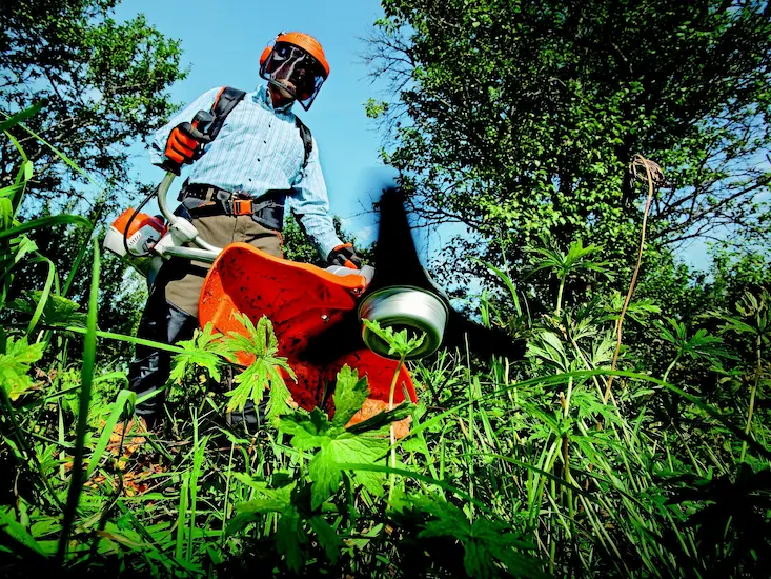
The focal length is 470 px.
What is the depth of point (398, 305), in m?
1.093
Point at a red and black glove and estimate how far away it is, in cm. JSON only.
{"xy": [182, 146], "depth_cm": 163.3}
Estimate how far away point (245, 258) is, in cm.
128.4
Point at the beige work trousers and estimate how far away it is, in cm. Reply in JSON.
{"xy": [219, 238], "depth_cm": 187.7}
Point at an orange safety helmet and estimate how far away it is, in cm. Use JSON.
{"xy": [293, 67], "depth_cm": 212.1}
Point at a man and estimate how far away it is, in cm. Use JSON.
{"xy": [239, 194], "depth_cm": 196.8}
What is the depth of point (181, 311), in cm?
171.1
